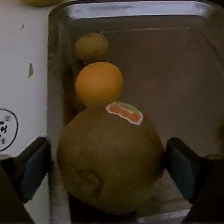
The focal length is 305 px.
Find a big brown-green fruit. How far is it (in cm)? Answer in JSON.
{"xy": [110, 159], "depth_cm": 12.3}
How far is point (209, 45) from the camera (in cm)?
31.4
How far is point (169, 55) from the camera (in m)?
0.292
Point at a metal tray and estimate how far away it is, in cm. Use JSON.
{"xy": [187, 9], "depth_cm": 36.1}
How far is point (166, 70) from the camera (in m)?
0.273
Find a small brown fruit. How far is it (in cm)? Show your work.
Pixel: (91, 46)
Edges: (74, 52), (108, 44)
Size in the image = sqrt((108 - 74)**2 + (52 - 44)**2) = 35 px
Physical size ~ 3.1 cm
Distance from the camera = focal length * physical size / size in the image = 305 * 3.1 / 35 = 27.0 cm
